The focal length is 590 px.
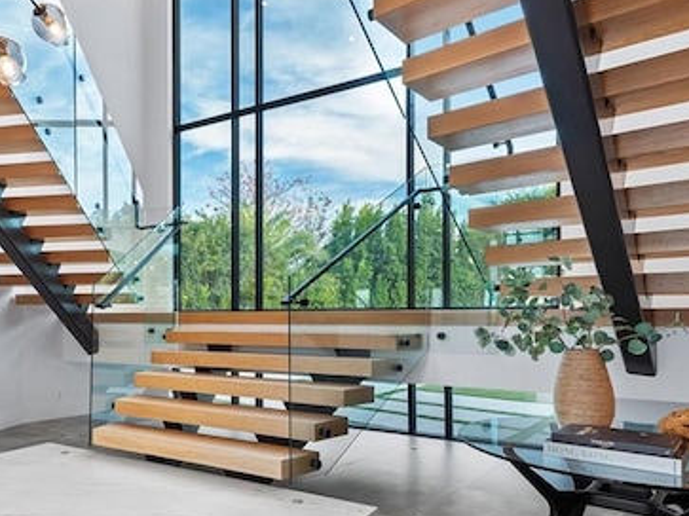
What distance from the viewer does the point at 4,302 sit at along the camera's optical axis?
5.46 meters

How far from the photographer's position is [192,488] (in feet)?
10.6

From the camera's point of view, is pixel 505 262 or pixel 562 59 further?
pixel 505 262

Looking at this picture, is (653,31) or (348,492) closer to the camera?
(653,31)

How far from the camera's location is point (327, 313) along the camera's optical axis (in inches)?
158

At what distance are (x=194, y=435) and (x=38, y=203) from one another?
2.27 meters

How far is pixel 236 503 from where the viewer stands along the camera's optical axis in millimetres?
3014

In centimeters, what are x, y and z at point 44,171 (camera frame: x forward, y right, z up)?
(425, -228, 66)

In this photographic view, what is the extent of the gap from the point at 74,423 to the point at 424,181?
4243 millimetres

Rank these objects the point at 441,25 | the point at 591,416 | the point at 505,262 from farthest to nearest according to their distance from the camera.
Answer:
the point at 505,262
the point at 441,25
the point at 591,416

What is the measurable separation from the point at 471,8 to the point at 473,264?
2187 mm

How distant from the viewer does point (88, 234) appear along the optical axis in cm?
482

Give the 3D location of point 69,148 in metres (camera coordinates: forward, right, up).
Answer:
(4.44, -2.17, 0.86)

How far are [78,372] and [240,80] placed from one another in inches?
155

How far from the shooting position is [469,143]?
3.81 meters

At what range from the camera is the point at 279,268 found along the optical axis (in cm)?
671

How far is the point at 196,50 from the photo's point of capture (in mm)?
7573

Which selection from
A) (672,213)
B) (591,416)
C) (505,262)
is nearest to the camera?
(591,416)

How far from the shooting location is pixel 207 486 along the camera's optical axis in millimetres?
3285

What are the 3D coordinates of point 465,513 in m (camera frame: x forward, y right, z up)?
(3.62, 0.71, -1.54)

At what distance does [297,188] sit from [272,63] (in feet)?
5.08

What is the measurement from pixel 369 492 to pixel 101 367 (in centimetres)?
221

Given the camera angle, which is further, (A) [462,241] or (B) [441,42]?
(A) [462,241]
